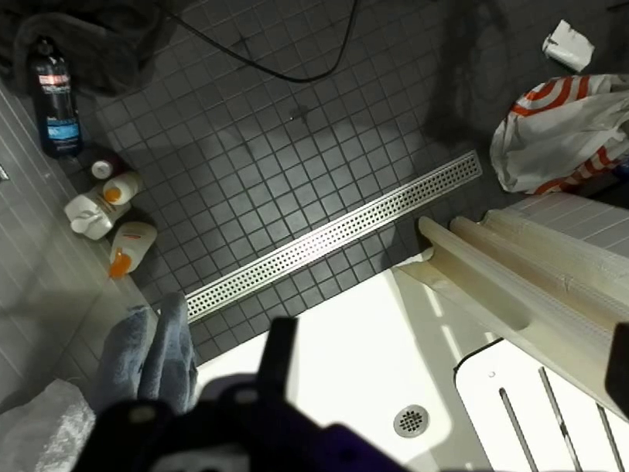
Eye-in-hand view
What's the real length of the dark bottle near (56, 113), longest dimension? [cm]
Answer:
about 22.1 centimeters
